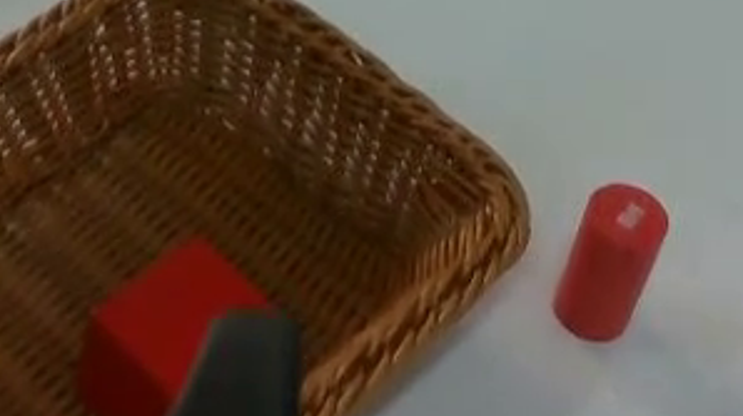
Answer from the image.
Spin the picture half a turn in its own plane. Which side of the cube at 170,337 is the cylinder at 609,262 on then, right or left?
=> Left
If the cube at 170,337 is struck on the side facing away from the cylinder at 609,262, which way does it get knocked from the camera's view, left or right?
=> Right
